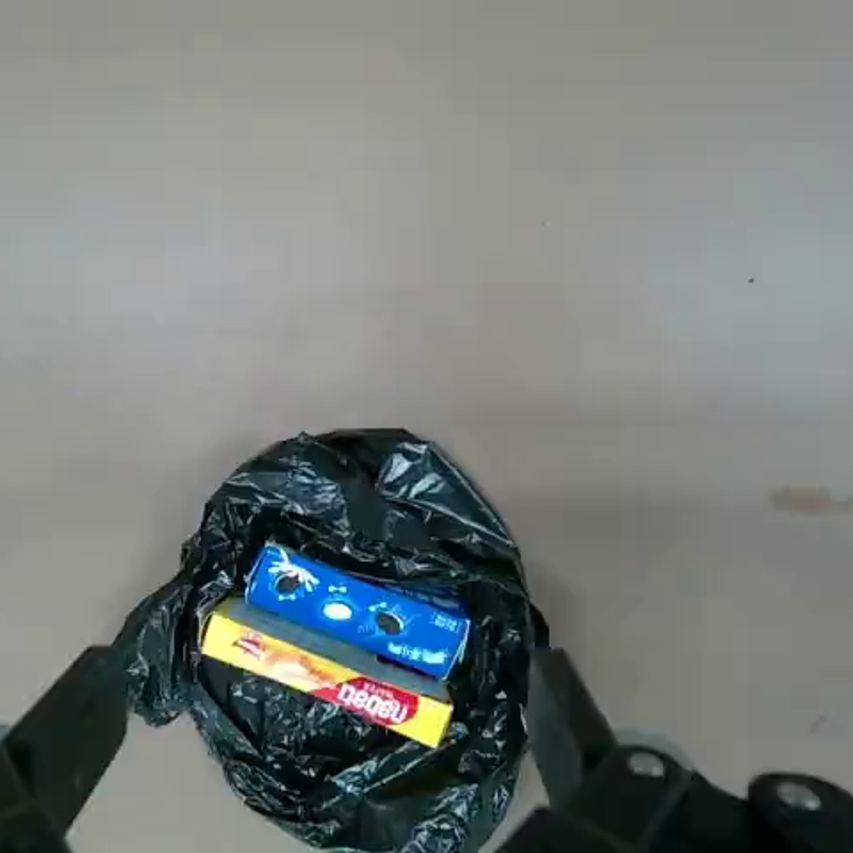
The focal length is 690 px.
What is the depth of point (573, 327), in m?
0.573
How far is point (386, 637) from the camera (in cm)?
55.2
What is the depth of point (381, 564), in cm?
52.9
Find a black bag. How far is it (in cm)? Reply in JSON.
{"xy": [370, 502], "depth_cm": 49.6}
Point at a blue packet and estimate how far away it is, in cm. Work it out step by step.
Location: (422, 635)
Opposite edges: (252, 570), (463, 650)
Span in the image = √((463 − 252)² + (650 − 570)²) = 226 px
Real span ≈ 18.0 cm
Depth = focal length × real span / span in the image = 690 × 18.0 / 226 = 55.0 cm
